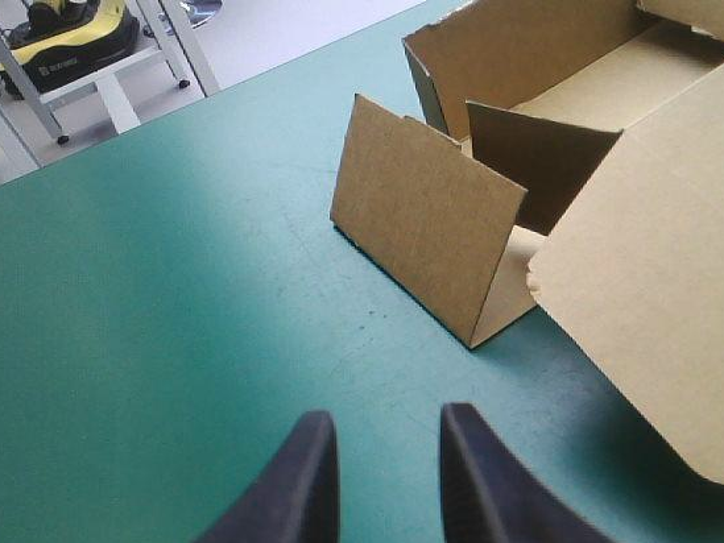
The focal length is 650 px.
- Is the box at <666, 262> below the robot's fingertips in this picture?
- no
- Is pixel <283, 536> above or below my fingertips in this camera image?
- below
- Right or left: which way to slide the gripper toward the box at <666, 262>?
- right
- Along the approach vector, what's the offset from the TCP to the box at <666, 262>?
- about 13.6cm
